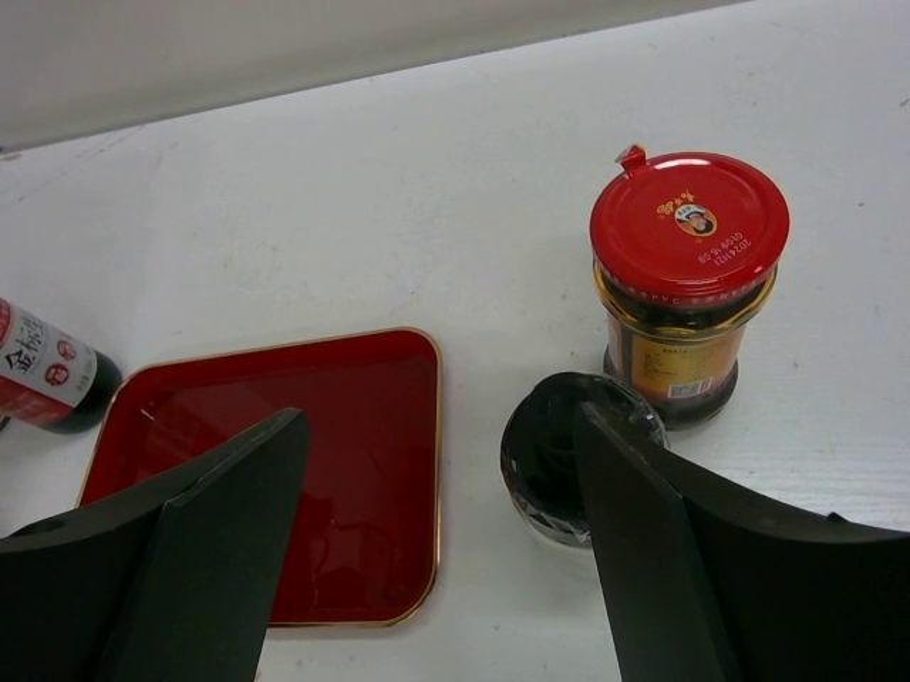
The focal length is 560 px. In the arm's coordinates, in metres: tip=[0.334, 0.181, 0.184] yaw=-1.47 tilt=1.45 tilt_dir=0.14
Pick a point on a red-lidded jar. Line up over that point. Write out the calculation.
Red-lidded jar: at (690, 228)
Spot straight below the gripper: (539, 551)
Gap right in the picture ≈ 0.081 m
Gap up in the picture ≈ 0.073 m
Picture right, in the arm's axes = (cos(yaw), sin(yaw)) = (cos(-1.47), sin(-1.47)) = (0.101, -0.995)
Picture up, in the arm's axes = (-sin(yaw), cos(yaw)) = (0.995, 0.101)
Move = gap right * picture right + gap up * picture up = 0.081 * (0.101, -0.995) + 0.073 * (0.995, 0.101) = (0.081, -0.073) m
New position = tip + move = (0.334, 0.181) + (0.081, -0.073) = (0.415, 0.108) m
Length of the move = sqrt(0.081^2 + (-0.073)^2) = 0.109 m
Lined up before the move (within 0.02 m)? 0.109 >= 0.02, so no
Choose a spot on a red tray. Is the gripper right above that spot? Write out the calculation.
Red tray: at (361, 560)
Spot straight below the gripper: (539, 551)
Gap right in the picture ≈ -0.095 m
Gap up in the picture ≈ 0.002 m
Picture right, in the arm's axes = (cos(yaw), sin(yaw)) = (cos(-1.47), sin(-1.47)) = (0.101, -0.995)
Picture up, in the arm's axes = (-sin(yaw), cos(yaw)) = (0.995, 0.101)
Move = gap right * picture right + gap up * picture up = -0.095 * (0.101, -0.995) + 0.002 * (0.995, 0.101) = (-0.008, 0.095) m
New position = tip + move = (0.334, 0.181) + (-0.008, 0.095) = (0.326, 0.276) m
Length of the move = sqrt((-0.008)^2 + 0.095^2) = 0.095 m
Lined up (within 0.02 m)? 0.095 >= 0.02, so no
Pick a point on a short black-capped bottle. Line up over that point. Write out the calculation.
Short black-capped bottle: at (59, 384)
Spot straight below the gripper: (539, 551)
Gap right in the picture ≈ -0.301 m
Gap up in the picture ≈ 0.114 m
Picture right, in the arm's axes = (cos(yaw), sin(yaw)) = (cos(-1.47), sin(-1.47)) = (0.101, -0.995)
Picture up, in the arm's axes = (-sin(yaw), cos(yaw)) = (0.995, 0.101)
Move = gap right * picture right + gap up * picture up = -0.301 * (0.101, -0.995) + 0.114 * (0.995, 0.101) = (0.083, 0.311) m
New position = tip + move = (0.334, 0.181) + (0.083, 0.311) = (0.417, 0.492) m
Length of the move = sqrt(0.083^2 + 0.311^2) = 0.322 m
Lined up before the move (within 0.02 m)? 0.322 >= 0.02, so no
